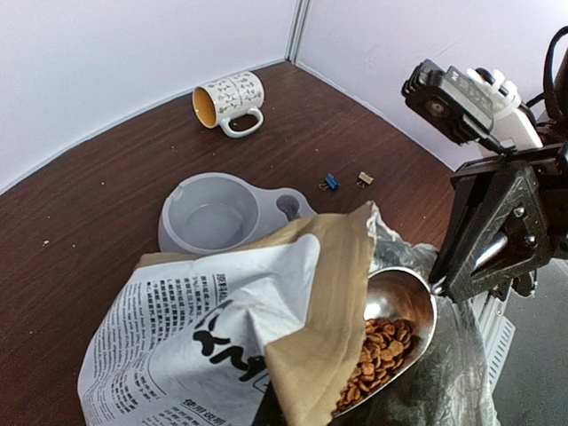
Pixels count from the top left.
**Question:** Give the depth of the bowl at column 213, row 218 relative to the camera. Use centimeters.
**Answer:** 43.5

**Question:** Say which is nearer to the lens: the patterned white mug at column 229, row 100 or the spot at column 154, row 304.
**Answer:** spot at column 154, row 304

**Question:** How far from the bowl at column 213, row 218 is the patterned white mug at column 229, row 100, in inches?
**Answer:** 9.0

